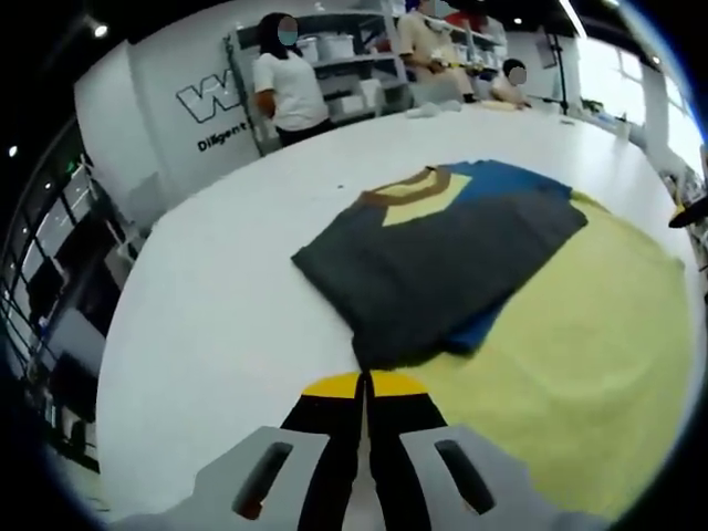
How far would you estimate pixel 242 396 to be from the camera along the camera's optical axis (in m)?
0.130

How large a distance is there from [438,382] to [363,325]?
58 mm

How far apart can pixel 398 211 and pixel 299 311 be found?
0.146m

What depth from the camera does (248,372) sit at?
144mm

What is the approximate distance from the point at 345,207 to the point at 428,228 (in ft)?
0.390

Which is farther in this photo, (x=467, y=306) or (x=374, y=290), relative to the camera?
(x=374, y=290)

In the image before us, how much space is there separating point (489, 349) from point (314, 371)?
4.29 inches

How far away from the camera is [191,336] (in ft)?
0.590

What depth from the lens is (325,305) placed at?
0.582 ft

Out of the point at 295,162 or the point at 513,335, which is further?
the point at 295,162

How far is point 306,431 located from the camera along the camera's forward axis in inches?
2.40

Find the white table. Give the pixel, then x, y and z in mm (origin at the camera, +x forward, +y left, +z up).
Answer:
[221, 310], at (199, 134, -44)

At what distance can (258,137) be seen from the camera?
6.026 feet

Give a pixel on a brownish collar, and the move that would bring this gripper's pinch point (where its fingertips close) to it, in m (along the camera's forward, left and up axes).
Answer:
(426, 183), offset (0.157, -0.089, 0.156)

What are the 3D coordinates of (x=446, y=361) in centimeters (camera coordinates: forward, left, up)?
(12.1, -5.0, -5.5)

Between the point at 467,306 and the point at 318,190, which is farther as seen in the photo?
the point at 318,190

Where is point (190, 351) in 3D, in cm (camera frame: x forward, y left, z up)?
(16.6, 15.6, -8.0)

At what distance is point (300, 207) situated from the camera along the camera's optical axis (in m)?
0.324

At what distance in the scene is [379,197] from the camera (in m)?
0.275
